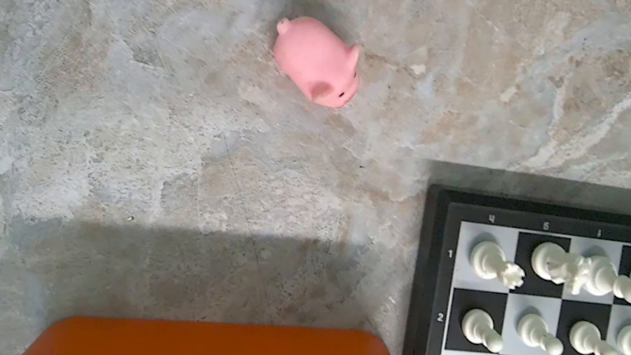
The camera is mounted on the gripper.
Query: Would the empty orange tray near (x=187, y=351) sit on the left once the photo is rotated through 180 degrees?
Result: no
Query: Would you need to subtract from the empty orange tray near (x=187, y=351)'s x-coordinate to reach the centre's x?
Result: no
